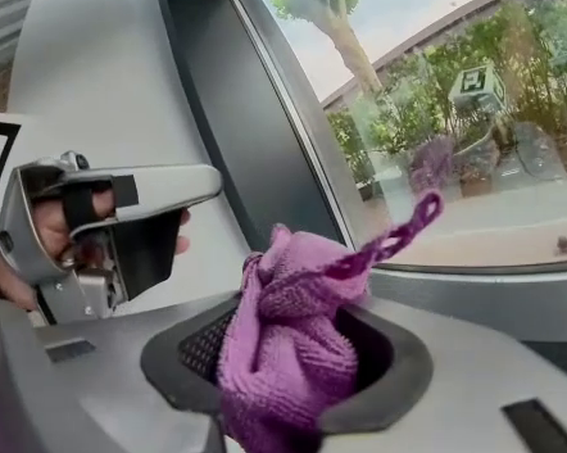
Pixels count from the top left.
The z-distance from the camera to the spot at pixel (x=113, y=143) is 171 millimetres.
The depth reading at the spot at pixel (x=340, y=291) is 83 millimetres.
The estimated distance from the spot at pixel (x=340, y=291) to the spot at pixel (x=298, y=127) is 232 millimetres.
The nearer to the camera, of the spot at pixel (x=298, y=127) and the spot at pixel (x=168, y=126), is the spot at pixel (x=168, y=126).
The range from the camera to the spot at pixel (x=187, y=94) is 199 millimetres.
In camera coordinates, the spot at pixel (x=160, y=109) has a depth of 194 millimetres.
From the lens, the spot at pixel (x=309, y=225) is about 248 millimetres away.
